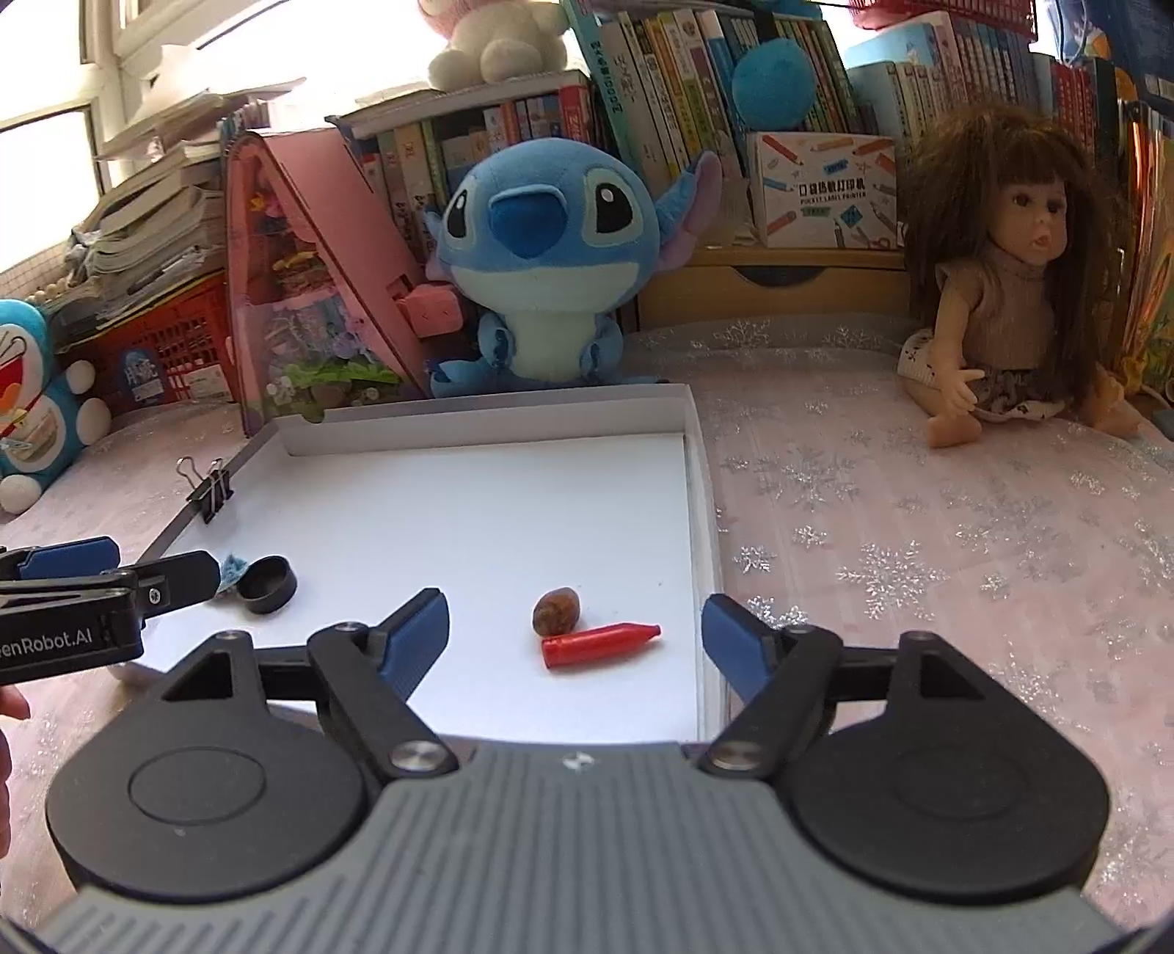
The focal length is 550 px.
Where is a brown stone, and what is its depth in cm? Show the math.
Position in the image: (556, 611)
Endpoints: (532, 616), (579, 608)
Size in pixels = sqrt((579 - 532)**2 + (616 - 608)**2) = 48 px
True size ~ 1.9 cm
Distance from the camera = focal length * true size / size in pixels = 550 * 1.9 / 48 = 21.8 cm
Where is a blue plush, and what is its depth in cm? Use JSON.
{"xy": [544, 257], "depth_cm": 30.2}
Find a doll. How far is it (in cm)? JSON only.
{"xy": [1013, 294], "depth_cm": 27.1}
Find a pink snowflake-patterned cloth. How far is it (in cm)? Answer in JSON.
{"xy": [918, 558], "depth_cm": 21.8}
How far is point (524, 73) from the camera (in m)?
0.37
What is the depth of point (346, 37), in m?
0.45
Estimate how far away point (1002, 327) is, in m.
0.28
